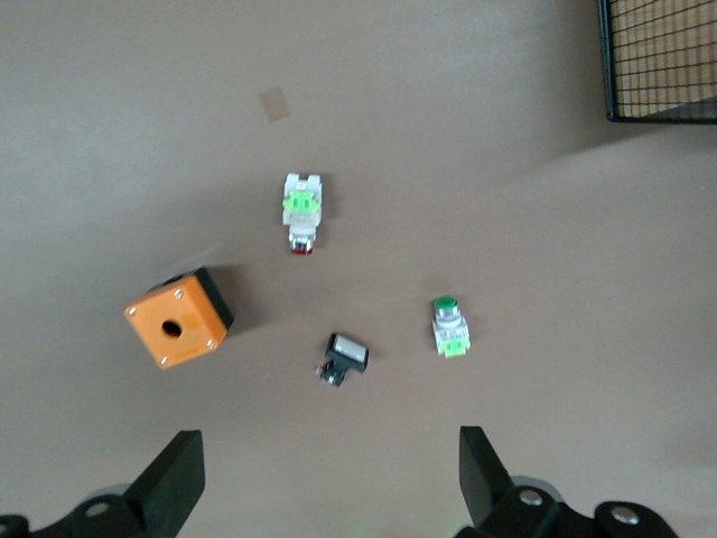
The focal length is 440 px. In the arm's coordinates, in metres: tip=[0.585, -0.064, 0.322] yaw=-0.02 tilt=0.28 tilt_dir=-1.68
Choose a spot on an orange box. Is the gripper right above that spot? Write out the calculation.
Orange box: pixel (183, 318)
Going straight down, the gripper lands at: (359, 221)
Offset right in the picture: about -0.182 m
Offset up in the picture: about -0.084 m
Picture right, in the arm's axes = (cos(yaw), sin(yaw)) = (cos(-0.02), sin(-0.02)) = (1.000, -0.020)
Picture up, in the arm's axes = (-sin(yaw), cos(yaw)) = (0.020, 1.000)
Move = offset right * picture right + offset up * picture up = -0.182 * (1.000, -0.020) + (-0.084) * (0.020, 1.000) = (-0.184, -0.080) m
New position = tip + move = (0.585, -0.064) + (-0.184, -0.080) = (0.401, -0.144) m
Length of the move = sqrt((-0.184)^2 + (-0.080)^2) = 0.201 m
Lined up (within 0.02 m)? 0.201 >= 0.02, so no
